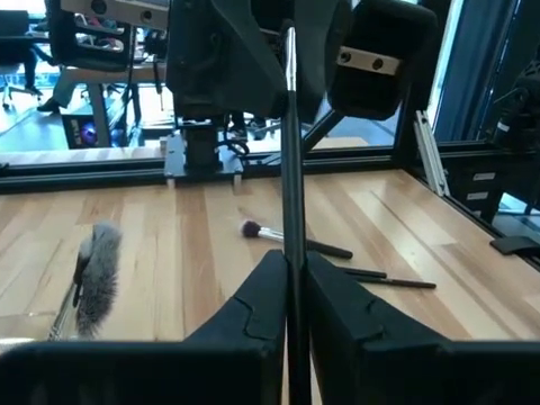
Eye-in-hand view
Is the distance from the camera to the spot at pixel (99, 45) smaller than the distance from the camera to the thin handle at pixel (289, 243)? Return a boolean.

False

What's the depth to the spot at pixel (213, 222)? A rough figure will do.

Approximately 49 cm.

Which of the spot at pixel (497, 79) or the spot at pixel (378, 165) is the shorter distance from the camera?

The spot at pixel (378, 165) is closest.

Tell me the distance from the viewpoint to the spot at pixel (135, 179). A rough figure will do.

About 57 cm from the camera.

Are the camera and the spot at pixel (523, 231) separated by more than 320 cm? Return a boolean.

False

